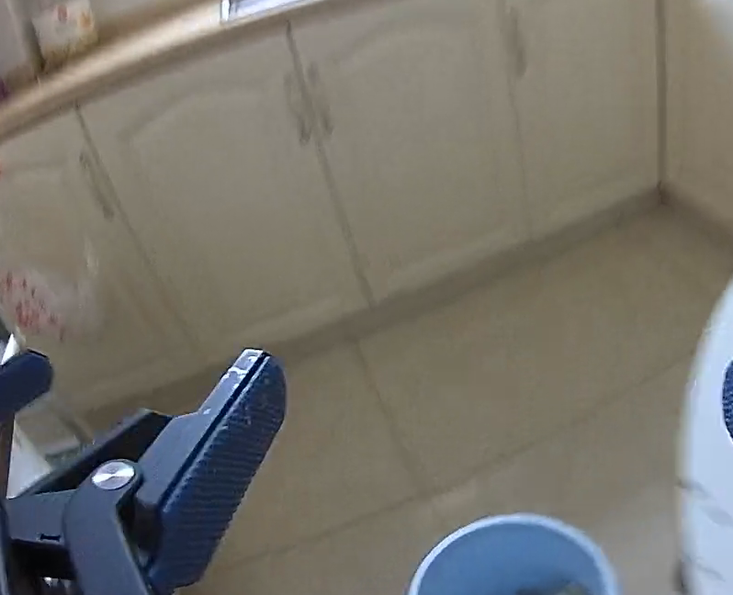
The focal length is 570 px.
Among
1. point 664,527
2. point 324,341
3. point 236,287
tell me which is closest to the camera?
point 664,527

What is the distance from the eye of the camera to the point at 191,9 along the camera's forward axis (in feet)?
4.190

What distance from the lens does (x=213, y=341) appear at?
1.295m

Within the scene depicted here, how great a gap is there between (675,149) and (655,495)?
90.0 cm

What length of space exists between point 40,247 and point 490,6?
1045 millimetres

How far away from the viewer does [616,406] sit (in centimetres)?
104.5

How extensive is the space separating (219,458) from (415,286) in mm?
1287

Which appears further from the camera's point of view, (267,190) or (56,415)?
(267,190)

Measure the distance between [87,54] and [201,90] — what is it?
487 mm

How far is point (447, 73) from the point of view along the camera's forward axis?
3.533 feet

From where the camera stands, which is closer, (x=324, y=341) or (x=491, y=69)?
(x=491, y=69)

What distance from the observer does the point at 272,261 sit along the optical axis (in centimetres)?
122.0

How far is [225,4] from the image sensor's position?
1159mm

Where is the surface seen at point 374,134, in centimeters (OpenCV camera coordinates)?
(1.1, -32.4, 111.4)

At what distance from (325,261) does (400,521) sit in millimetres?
573

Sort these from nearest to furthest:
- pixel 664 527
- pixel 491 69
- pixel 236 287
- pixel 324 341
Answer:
1. pixel 664 527
2. pixel 491 69
3. pixel 236 287
4. pixel 324 341

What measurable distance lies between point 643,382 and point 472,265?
509 mm

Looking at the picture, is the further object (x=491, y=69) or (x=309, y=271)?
(x=309, y=271)

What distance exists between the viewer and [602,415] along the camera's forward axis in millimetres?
1041

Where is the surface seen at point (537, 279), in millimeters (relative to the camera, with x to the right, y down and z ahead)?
(429, -41, 1392)

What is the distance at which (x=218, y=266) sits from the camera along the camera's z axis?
3.907 ft

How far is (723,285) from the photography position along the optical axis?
3.885ft

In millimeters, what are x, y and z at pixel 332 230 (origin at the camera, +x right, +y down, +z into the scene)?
(-75, -140, 1219)
